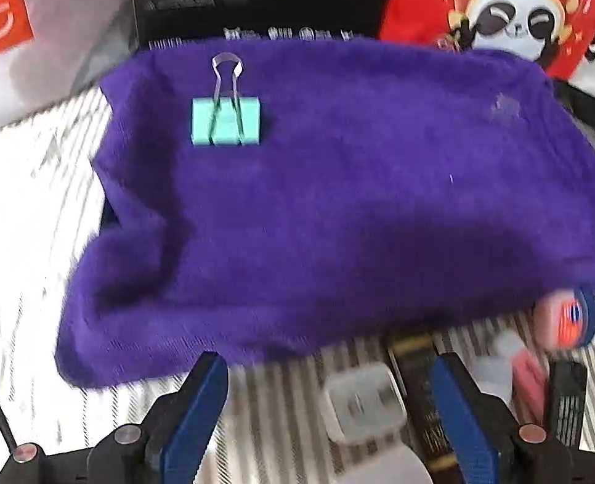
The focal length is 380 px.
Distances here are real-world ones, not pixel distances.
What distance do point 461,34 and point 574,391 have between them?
287mm

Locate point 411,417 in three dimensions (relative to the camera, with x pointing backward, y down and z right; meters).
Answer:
(-0.143, 0.075, 0.048)

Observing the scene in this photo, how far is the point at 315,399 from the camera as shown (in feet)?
0.496

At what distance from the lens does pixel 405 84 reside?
27.1 centimetres

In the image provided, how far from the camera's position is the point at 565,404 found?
129mm

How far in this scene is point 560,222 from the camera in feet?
0.702

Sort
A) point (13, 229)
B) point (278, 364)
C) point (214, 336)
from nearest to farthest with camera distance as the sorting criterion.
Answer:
point (214, 336), point (278, 364), point (13, 229)

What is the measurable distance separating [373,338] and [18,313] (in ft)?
0.611

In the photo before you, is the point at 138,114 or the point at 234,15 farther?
the point at 234,15

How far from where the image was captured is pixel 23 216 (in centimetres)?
19.3

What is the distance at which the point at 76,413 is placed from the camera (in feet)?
0.450

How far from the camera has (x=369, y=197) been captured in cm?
20.9

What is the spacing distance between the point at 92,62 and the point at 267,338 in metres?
0.265

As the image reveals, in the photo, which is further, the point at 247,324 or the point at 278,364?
the point at 278,364

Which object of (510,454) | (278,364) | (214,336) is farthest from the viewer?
(278,364)

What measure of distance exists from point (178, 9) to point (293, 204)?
0.643ft

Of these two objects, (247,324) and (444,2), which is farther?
(444,2)

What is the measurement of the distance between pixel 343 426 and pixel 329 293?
6.6 centimetres

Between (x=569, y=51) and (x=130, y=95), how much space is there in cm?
40.6

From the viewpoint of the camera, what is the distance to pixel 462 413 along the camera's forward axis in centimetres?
8.1

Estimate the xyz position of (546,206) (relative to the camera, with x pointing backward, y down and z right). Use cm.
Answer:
(-22.1, -2.7, 17.1)

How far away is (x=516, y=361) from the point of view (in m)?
0.152

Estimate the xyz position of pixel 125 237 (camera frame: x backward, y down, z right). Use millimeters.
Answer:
(-150, -2, -74)
